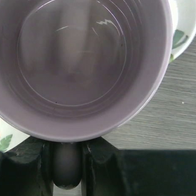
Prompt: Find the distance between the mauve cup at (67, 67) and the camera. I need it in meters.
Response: Around 0.158 meters

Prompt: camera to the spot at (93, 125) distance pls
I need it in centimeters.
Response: Around 9.4 centimeters

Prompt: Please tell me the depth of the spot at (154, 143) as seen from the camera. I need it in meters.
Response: Around 0.212 meters

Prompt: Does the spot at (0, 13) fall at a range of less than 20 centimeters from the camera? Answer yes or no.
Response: Yes

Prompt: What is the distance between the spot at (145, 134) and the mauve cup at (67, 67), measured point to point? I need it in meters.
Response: Around 0.114 meters

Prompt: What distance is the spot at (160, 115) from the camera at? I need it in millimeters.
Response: Around 207 millimeters

